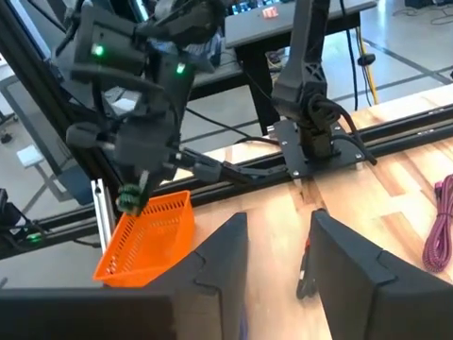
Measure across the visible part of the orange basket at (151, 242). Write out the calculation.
Actual size ≈ 16.6 cm
Edge pixels: (93, 278), (192, 209)
Apparent size = √((192 - 93)² + (278 - 209)²) = 121 px
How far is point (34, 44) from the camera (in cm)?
39.6
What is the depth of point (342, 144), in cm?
54.2
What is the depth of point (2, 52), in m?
0.39
